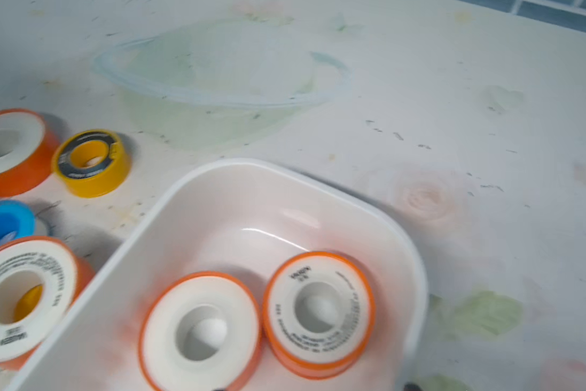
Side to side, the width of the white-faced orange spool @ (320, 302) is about 7 centimetres.
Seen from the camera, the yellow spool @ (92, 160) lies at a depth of 32 centimetres.
